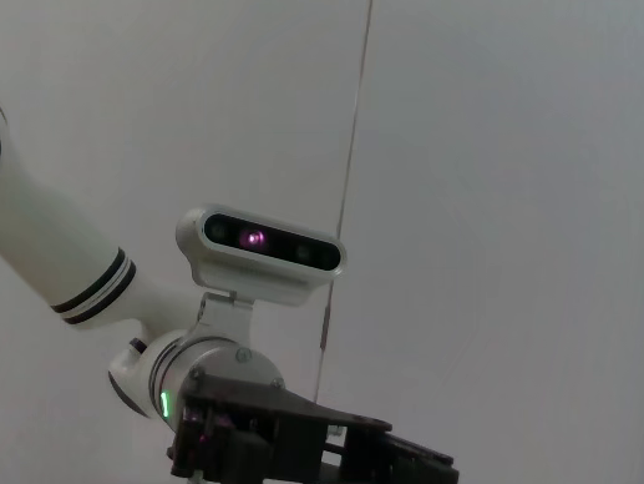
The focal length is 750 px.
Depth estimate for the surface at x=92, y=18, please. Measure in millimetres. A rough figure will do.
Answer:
684mm
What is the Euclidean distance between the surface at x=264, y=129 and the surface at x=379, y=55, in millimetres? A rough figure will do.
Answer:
128mm
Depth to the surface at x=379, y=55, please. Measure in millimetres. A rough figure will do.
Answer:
707mm
